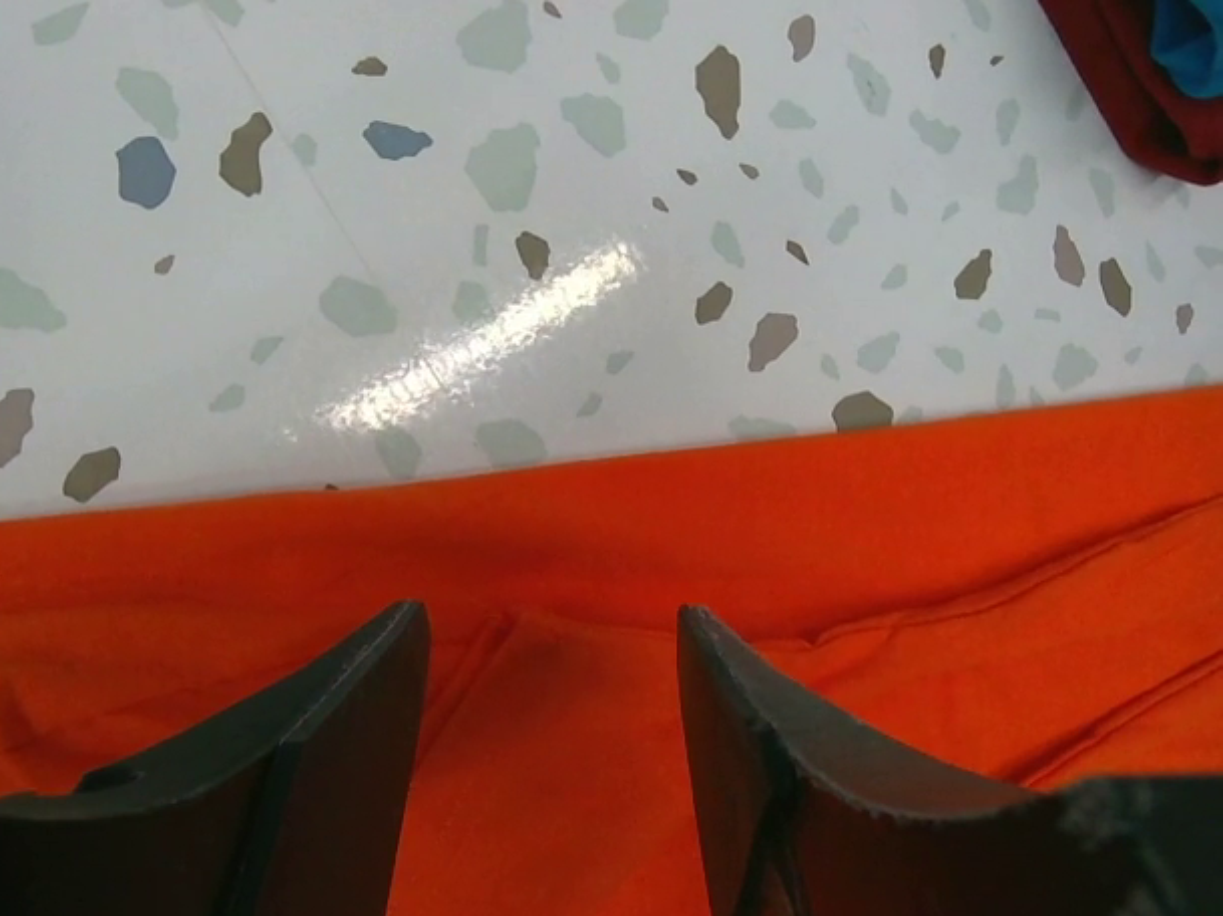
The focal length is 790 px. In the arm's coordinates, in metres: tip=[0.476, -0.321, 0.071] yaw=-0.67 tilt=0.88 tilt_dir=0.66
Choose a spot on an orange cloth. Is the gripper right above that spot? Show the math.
Orange cloth: at (997, 583)
Spot straight below the gripper: (501, 586)
Offset right in the image ≈ 0.158 m
Offset up in the image ≈ -0.003 m
Image right, in the arm's axes = (cos(yaw), sin(yaw)) = (cos(-0.67), sin(-0.67)) = (0.784, -0.621)
Image up, in the arm's axes = (-sin(yaw), cos(yaw)) = (0.621, 0.784)
Move = offset right * image right + offset up * image up = 0.158 * (0.784, -0.621) + (-0.003) * (0.621, 0.784) = (0.122, -0.100) m
New position = tip + move = (0.476, -0.321) + (0.122, -0.100) = (0.598, -0.421) m
Distance to move = sqrt(0.122^2 + (-0.100)^2) = 0.158 m
Lined up (within 0.02 m)? 0.158 >= 0.02, so no
